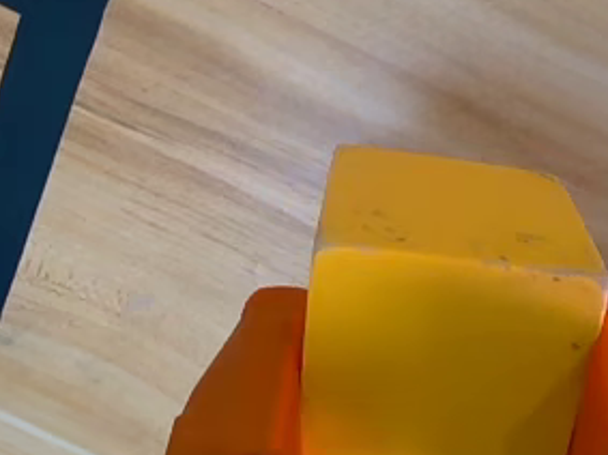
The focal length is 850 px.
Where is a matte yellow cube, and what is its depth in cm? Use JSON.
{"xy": [460, 284], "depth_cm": 11.9}
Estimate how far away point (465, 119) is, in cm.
20.6
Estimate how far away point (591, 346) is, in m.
0.12
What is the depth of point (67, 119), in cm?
21.8
